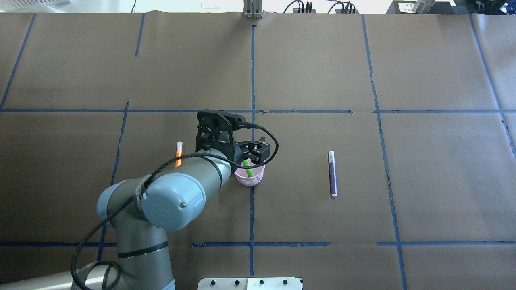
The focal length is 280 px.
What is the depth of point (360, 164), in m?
0.837
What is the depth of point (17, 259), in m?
0.733
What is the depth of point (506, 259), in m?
0.751
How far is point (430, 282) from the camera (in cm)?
73.2
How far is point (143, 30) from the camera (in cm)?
99.9
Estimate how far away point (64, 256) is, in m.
0.735
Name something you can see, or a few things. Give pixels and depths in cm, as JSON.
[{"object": "aluminium frame post", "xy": [252, 9], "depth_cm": 99.2}, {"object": "steel cup", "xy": [421, 7], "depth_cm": 107.0}, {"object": "white pillar with base", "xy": [204, 283], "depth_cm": 71.0}, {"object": "purple highlighter pen", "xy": [331, 156], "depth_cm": 84.2}]
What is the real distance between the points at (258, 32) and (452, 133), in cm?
71.9
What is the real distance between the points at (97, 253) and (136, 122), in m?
0.385
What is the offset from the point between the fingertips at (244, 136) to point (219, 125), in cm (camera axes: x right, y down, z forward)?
-3.3, -1.5, -18.1
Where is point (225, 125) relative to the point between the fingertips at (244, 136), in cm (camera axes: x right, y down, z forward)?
-2.2, -1.5, -18.6
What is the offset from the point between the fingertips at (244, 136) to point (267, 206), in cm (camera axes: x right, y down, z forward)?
5.8, 19.2, 12.1
